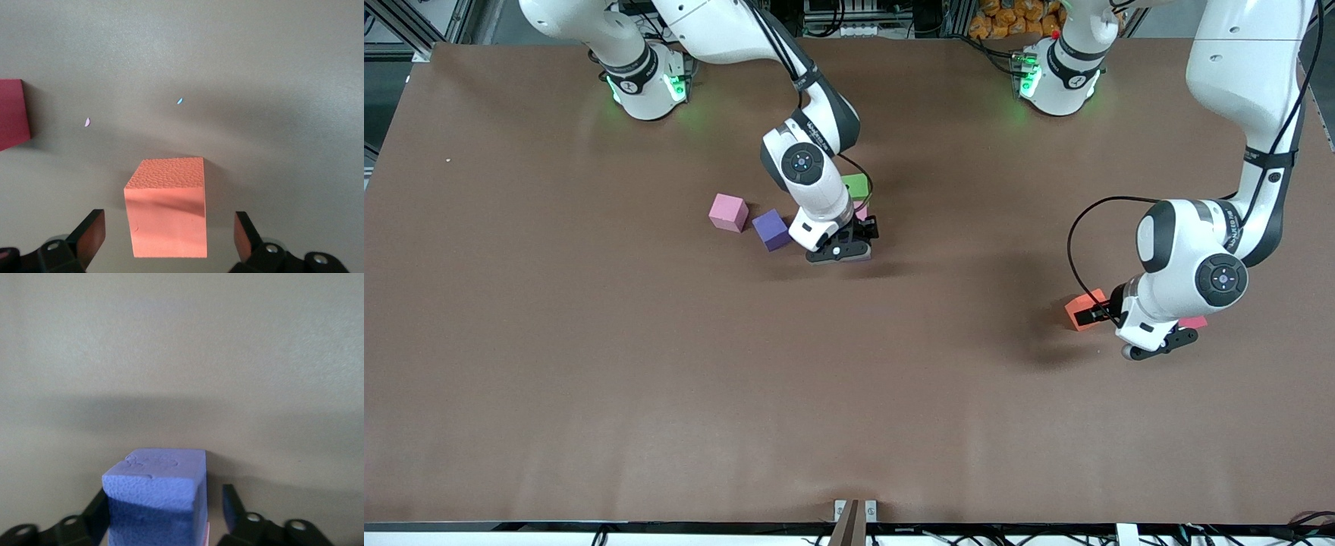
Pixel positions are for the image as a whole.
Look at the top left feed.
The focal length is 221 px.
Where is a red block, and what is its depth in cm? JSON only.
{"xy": [12, 114], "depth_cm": 19.5}
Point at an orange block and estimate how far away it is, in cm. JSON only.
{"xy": [165, 213], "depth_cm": 16.4}
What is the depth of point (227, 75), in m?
0.190
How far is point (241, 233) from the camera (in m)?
0.130
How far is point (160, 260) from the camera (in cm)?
25.1
